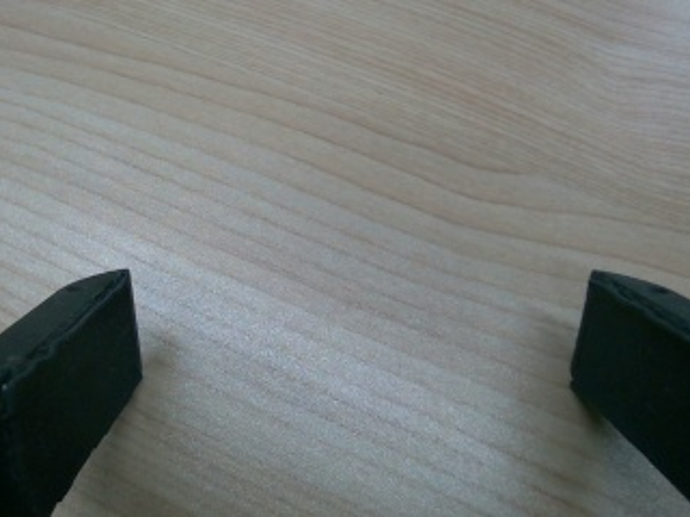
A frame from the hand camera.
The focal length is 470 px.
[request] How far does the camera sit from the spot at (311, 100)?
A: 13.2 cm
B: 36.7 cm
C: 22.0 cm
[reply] A
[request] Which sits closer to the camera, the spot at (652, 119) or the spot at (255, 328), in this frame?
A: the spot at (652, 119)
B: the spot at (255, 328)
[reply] B
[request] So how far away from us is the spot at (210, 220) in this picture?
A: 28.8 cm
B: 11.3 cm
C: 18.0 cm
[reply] B
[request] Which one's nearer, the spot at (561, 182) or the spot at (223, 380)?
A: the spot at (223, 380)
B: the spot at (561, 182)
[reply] A
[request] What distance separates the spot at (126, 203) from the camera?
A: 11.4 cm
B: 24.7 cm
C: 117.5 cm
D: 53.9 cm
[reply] A
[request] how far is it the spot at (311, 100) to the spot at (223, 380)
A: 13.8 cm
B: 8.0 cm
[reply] B
